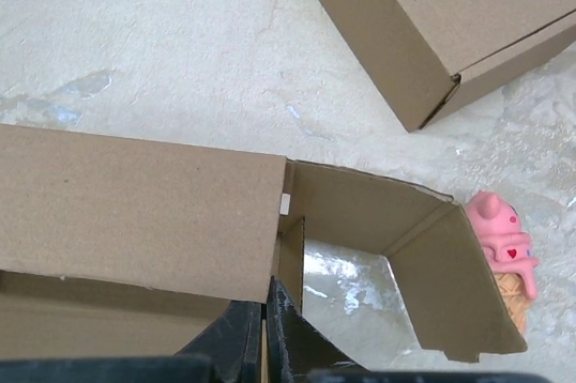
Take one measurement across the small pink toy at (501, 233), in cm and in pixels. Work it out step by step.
Physical span ≈ 5.1 cm
Edge pixels: (483, 192), (530, 300)
Span in the image = √((530 − 483)² + (300 − 192)²) = 118 px
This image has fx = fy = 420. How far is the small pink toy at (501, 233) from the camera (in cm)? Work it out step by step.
Distance from the camera = focal length × physical span / span in the image = 420 × 5.1 / 118 = 18.2 cm
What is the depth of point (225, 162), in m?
0.131
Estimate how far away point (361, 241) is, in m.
0.206
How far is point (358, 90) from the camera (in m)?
0.234
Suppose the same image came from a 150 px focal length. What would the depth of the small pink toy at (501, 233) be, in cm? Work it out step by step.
Distance from the camera = focal length × physical span / span in the image = 150 × 5.1 / 118 = 6.5 cm
